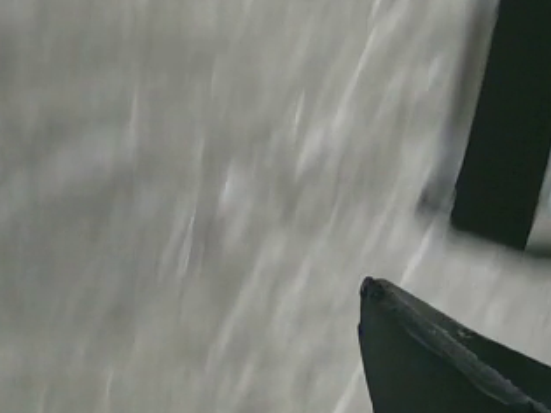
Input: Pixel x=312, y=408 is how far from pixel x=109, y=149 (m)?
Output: 0.208 m
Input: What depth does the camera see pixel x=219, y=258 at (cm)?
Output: 34.7 cm
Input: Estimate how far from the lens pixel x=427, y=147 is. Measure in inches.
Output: 16.1 in
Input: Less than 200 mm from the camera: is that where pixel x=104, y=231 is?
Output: no
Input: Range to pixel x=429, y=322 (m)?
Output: 0.119 m
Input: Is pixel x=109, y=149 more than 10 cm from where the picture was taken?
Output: yes
